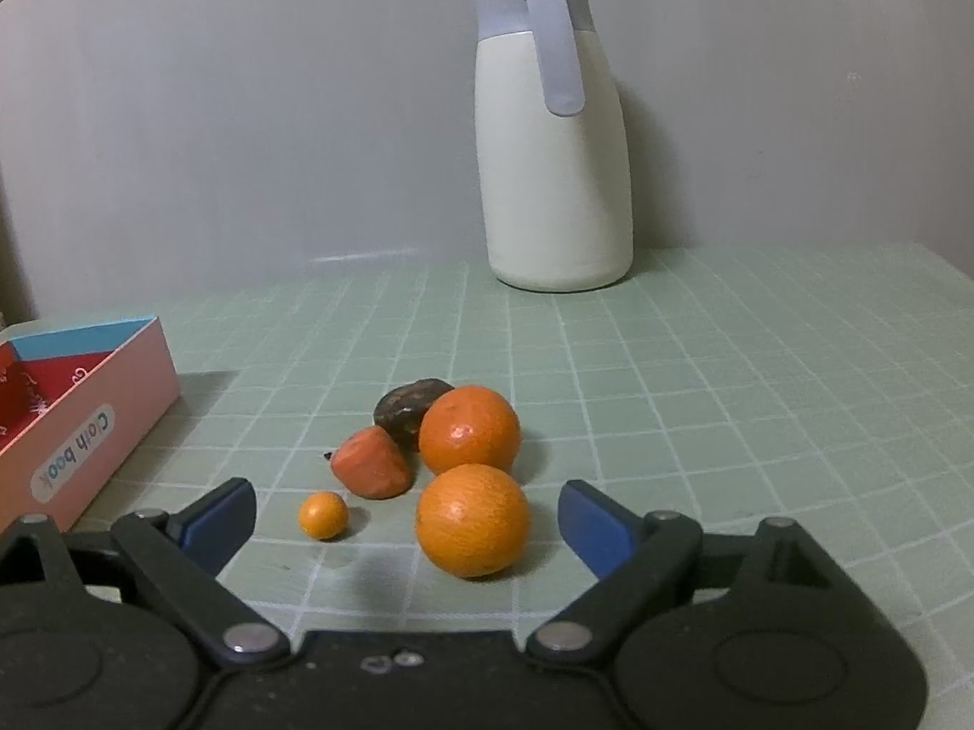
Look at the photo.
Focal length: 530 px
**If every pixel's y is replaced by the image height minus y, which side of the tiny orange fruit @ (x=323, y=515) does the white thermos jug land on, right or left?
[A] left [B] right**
B

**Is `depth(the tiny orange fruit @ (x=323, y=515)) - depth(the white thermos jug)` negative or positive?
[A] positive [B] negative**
B

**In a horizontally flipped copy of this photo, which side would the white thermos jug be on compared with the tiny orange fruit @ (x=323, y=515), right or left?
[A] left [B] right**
A

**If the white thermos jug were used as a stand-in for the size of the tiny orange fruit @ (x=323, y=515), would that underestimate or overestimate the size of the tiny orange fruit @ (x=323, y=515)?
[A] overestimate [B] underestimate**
A

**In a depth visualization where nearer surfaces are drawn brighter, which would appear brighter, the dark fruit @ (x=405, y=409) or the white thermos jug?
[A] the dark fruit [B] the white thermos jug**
A

